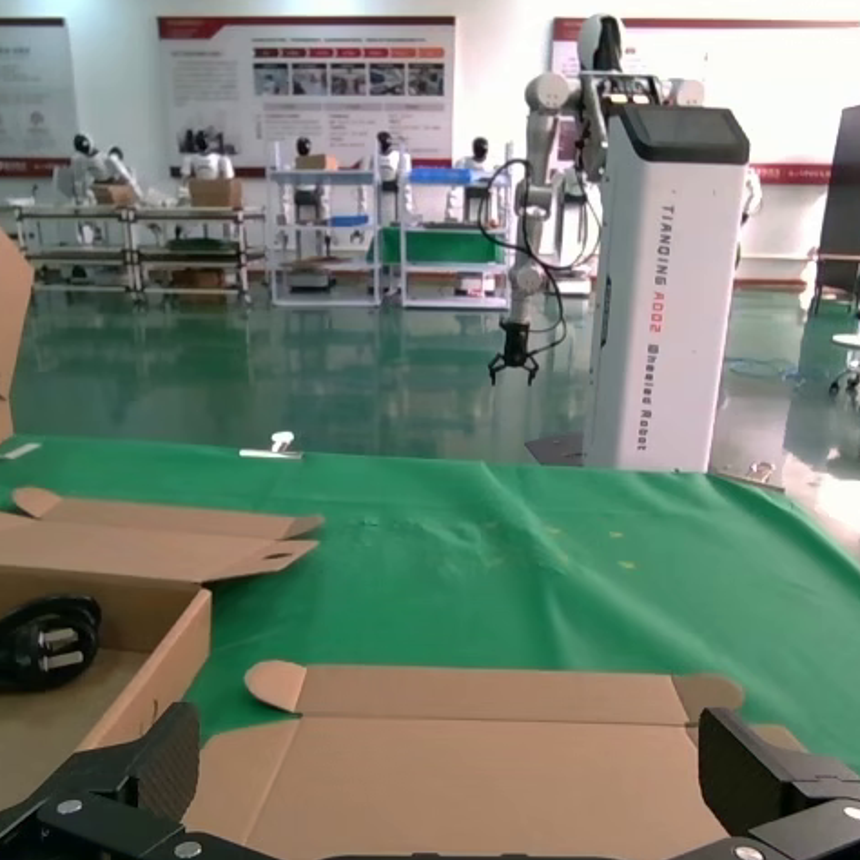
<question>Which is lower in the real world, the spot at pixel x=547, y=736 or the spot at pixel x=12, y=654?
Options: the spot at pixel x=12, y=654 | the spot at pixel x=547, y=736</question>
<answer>the spot at pixel x=547, y=736</answer>
